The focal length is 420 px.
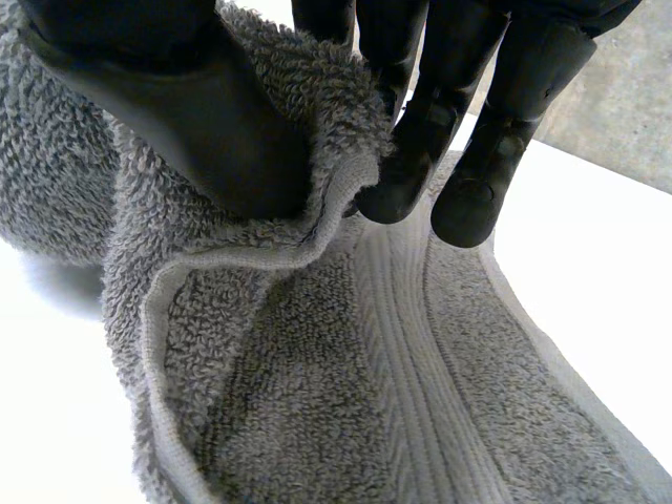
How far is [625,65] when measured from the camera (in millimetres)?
536

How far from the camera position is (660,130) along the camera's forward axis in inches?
20.70

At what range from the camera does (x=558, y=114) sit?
1.985ft

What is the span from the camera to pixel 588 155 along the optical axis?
0.589 meters

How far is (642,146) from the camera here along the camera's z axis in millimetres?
543

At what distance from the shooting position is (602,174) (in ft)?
1.748

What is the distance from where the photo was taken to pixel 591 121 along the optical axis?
1.894 ft

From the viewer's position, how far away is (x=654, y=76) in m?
0.518

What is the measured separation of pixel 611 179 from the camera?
52.7 cm
